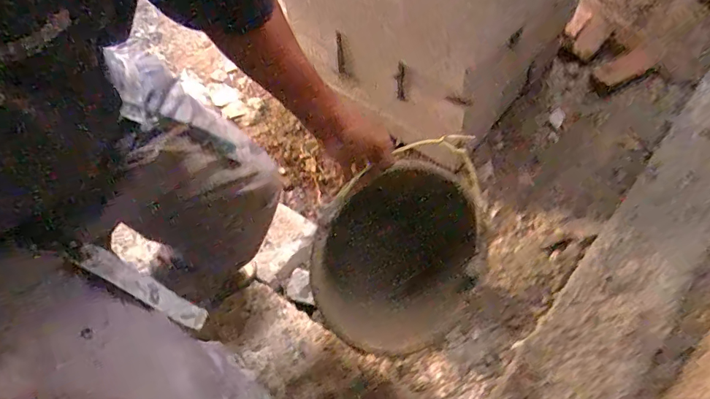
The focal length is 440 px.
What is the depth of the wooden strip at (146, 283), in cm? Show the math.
Edges: (78, 249), (205, 321)
True size ~ 16.1 cm
Size in pixels = sqrt((205 - 78)**2 + (321 - 249)**2) = 146 px
Depth = focal length * true size / size in pixels = 440 * 16.1 / 146 = 48.5 cm
